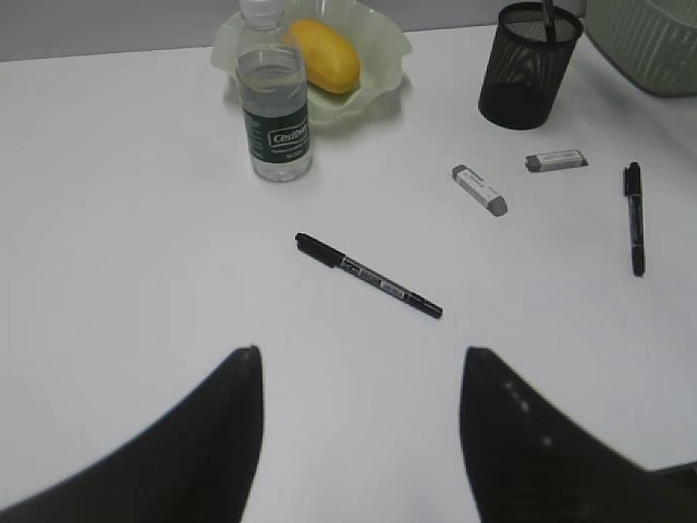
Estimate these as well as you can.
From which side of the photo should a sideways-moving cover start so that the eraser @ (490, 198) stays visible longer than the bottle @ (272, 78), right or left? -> left
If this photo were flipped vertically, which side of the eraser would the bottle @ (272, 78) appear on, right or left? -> left
